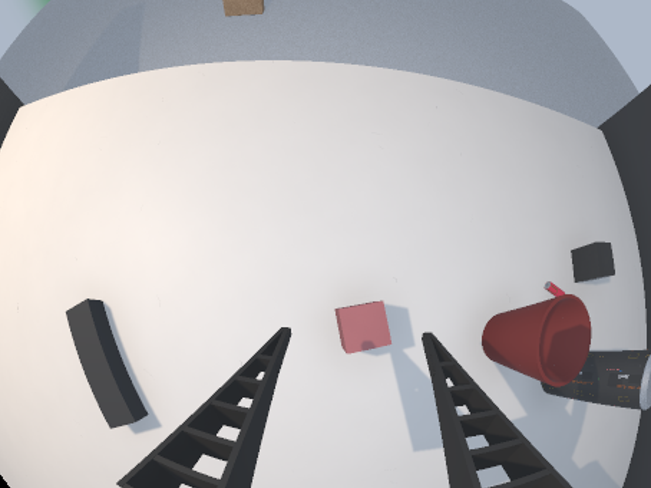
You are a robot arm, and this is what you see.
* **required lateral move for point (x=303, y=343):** left
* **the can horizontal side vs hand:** right
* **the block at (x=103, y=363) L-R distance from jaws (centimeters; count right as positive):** -21.5
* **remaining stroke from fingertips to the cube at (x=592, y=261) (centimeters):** 11.6
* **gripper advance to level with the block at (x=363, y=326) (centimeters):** 5.1
